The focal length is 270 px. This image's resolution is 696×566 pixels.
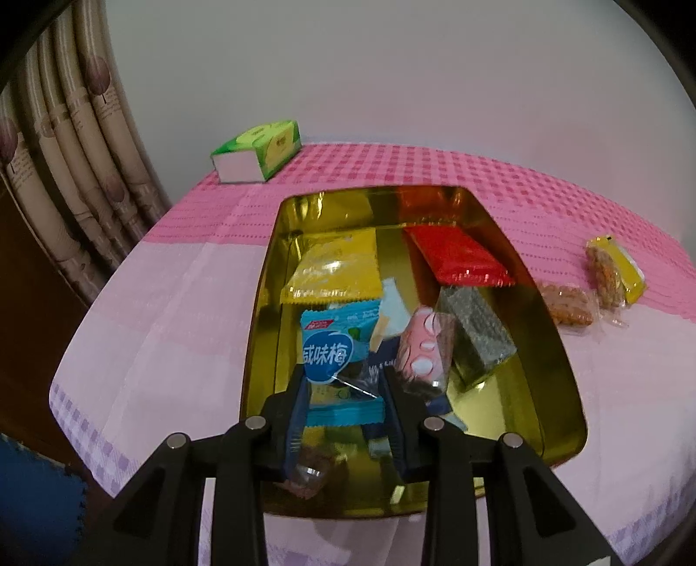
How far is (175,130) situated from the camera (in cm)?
47.4

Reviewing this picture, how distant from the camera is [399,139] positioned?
0.41 metres

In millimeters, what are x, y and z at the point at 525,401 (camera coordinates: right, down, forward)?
(127, 70, 145)

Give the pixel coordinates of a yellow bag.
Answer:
[627, 274]

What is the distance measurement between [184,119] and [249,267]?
21.02 inches

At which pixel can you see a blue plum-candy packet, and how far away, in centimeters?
[333,348], 12.4 centimeters

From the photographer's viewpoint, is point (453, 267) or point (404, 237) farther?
point (404, 237)

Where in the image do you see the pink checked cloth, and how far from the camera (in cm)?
[174, 314], 22.6 cm

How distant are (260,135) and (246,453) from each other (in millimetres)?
432

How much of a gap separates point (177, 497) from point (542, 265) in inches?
12.51

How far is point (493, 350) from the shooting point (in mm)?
138

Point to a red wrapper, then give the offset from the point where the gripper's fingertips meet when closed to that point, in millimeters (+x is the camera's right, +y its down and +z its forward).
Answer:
(457, 257), offset (85, -67, 55)

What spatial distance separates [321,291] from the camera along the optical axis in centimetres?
19.2

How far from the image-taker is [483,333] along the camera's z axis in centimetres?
14.6

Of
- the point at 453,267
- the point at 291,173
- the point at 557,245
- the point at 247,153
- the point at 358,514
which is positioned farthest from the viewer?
the point at 291,173

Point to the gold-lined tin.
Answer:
[561, 348]

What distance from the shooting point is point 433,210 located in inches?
9.81

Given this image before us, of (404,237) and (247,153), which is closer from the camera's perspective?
(404,237)

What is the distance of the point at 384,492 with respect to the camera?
0.404 ft

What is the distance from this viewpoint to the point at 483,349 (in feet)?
0.46

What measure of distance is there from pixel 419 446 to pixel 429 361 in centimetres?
6.6

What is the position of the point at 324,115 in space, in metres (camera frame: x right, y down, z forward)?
(-0.036, -0.344, 0.409)

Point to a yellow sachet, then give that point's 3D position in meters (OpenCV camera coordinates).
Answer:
(333, 270), at (-0.008, -0.023, 0.201)
